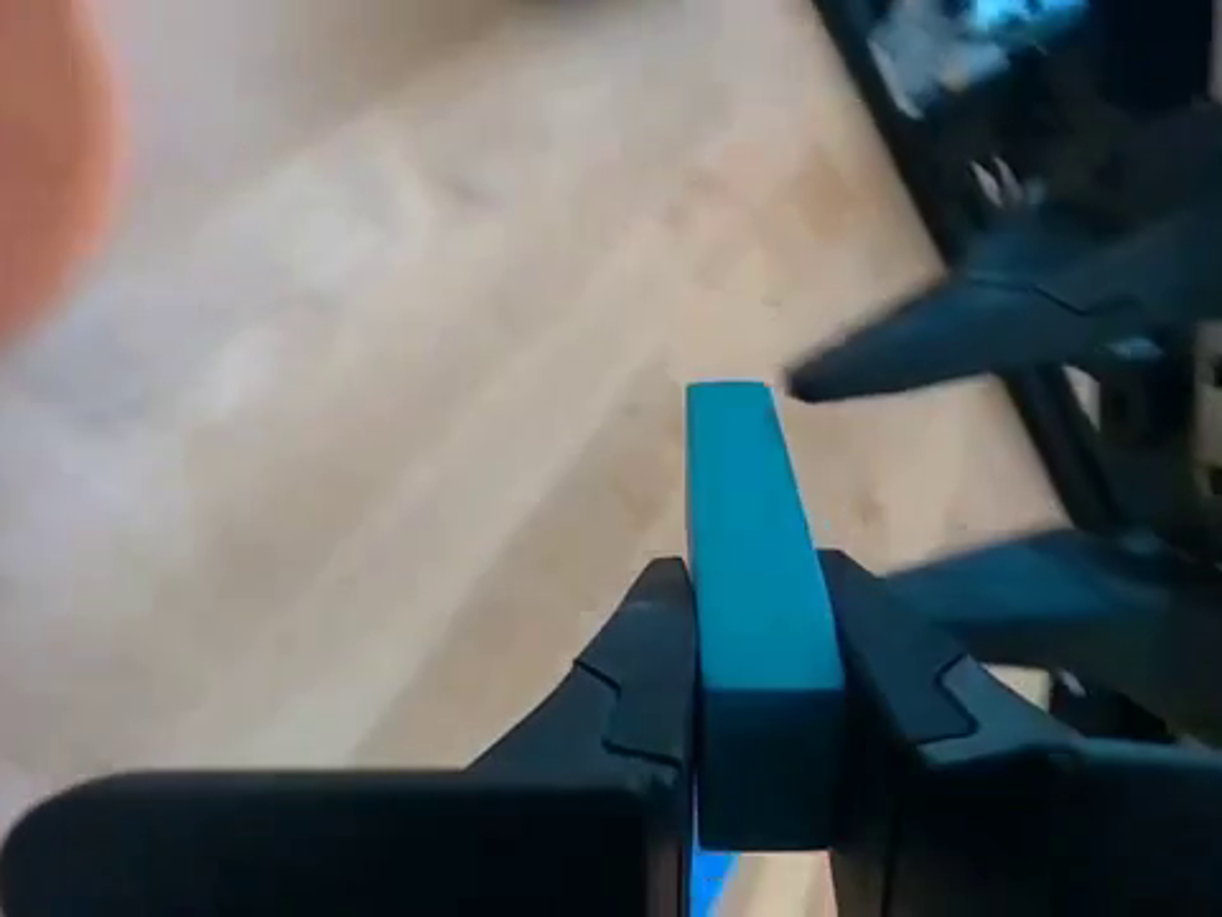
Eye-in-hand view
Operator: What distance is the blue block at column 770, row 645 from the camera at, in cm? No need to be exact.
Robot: 8 centimetres
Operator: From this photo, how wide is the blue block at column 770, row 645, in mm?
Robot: 14 millimetres
